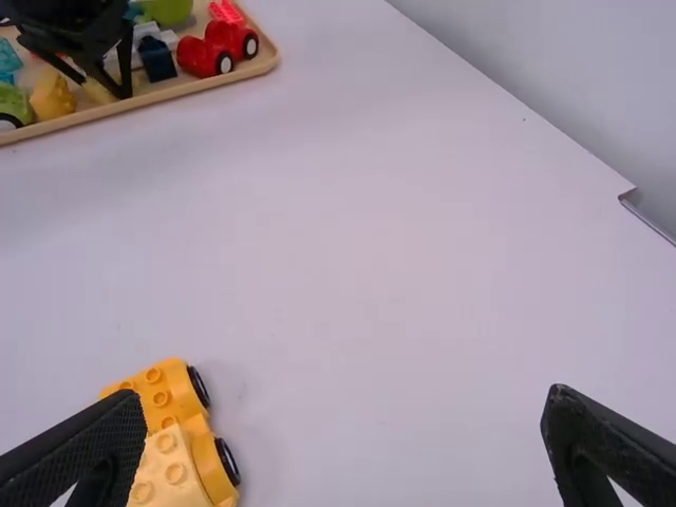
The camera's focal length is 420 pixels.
Prompt: What's the z-distance of the red car at column 218, row 50 from the camera? I need it in inches. Answer in JSON.
Response: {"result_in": 17.8}

Prompt: Tell me the distance from the viewpoint to the paler yellow block at column 165, row 472. I need it in inches. Answer in JSON.
Response: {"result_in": 7.7}

Prompt: What's nearer the camera in this picture, point column 336, row 442 or point column 570, row 394? Answer in JSON.
Response: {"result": "point column 570, row 394"}

Prompt: In terms of distance from the camera, does point column 587, row 91 exceed point column 121, row 394? Answer in JSON.
Response: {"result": true}

Prompt: Could you estimate how far point column 27, row 30 is from the camera? I need it in inches. Answer in JSON.
Response: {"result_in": 14.2}

Prompt: How far into the scene is point column 375, row 212, counting from the camera? I need it in inches. Answer in JSON.
Response: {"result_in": 13.8}

Prompt: Between point column 27, row 30 and the red car at column 218, row 50, how far is it? I need it in inches. Answer in JSON.
Response: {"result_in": 6.7}

Prompt: Estimate how far point column 375, row 212 lies from point column 336, row 442 in the physical scene. I need it in inches. Answer in JSON.
Response: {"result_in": 7.3}

